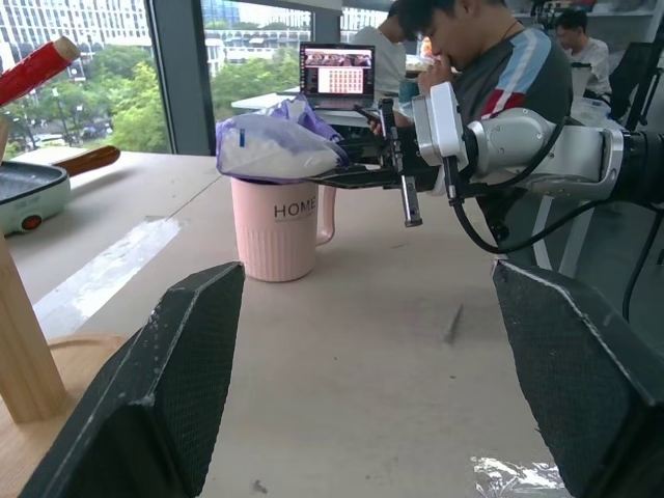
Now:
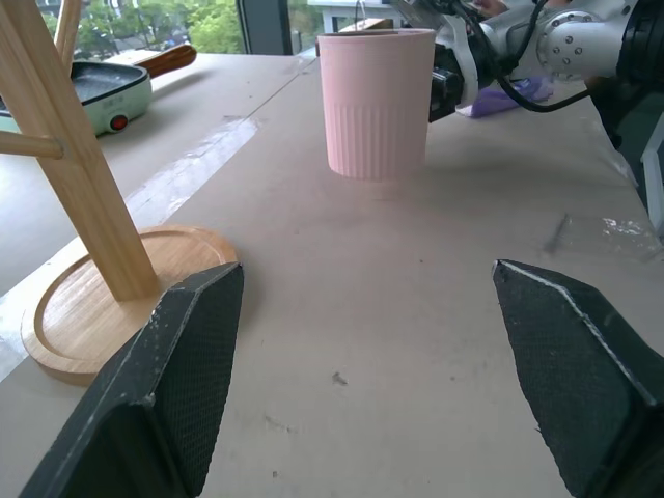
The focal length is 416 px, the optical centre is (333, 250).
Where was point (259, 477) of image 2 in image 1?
out of view
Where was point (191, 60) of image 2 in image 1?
[114, 159]
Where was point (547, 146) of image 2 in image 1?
[443, 243]
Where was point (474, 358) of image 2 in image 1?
[386, 453]
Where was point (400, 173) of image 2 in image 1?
[315, 275]
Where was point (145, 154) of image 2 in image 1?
[59, 255]
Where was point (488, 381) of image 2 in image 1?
[399, 475]
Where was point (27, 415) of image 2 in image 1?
out of view
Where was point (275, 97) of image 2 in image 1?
[198, 196]
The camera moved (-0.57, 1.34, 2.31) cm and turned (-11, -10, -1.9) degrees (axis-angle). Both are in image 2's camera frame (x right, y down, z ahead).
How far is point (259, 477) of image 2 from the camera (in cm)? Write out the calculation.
Same point in image 1: out of view, so can't triangulate
Estimated depth ≈ 17.0 cm
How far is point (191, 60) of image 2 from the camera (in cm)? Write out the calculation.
Same point in image 1: (114, 159)
Lens distortion: small
Without the rotation = (114, 159) rotated by (11, 10, 1.9) degrees = (194, 75)
Shift in y = 75 - 60 = 15 px
Pixels from centre = 75 - 250 = -175 px
Depth = (focal length * move down - pixels from centre * move ahead) / shift = (416 * 1.34 - (-175) * 2.31) / 15 = (557.44 - (-404.25)) / 15 = 961.69 / 15 = 64.1 cm
